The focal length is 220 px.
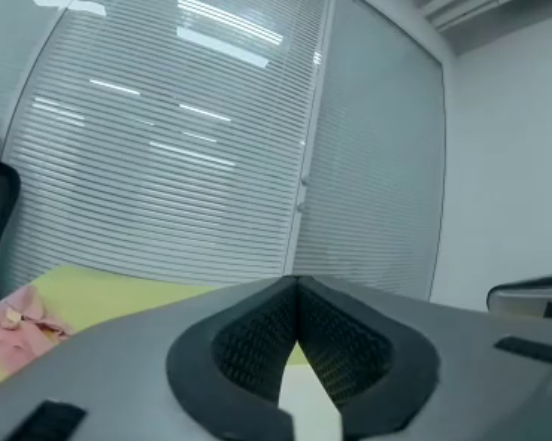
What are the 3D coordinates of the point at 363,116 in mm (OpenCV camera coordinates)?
(424, -490, 954)

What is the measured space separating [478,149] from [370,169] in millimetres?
926

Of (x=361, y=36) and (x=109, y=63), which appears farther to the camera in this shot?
(x=361, y=36)

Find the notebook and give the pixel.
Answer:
(311, 422)

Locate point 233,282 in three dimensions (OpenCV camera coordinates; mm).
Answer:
(-147, 217, 796)

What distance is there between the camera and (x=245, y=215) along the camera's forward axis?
0.79m

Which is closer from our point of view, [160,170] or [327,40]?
[160,170]

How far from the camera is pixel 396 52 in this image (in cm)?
101.1

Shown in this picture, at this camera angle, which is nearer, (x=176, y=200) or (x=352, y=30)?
(x=176, y=200)

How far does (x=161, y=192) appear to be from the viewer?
0.67m

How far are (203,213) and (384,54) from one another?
50.57 inches

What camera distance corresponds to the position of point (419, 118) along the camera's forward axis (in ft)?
3.68

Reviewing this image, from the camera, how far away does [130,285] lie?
1.971 ft

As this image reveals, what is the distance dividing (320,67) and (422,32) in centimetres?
117.0

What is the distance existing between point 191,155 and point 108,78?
0.39 metres

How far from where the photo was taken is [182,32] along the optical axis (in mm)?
602

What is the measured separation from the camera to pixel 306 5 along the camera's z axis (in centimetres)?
76.0

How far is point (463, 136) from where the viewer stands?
121.7 cm
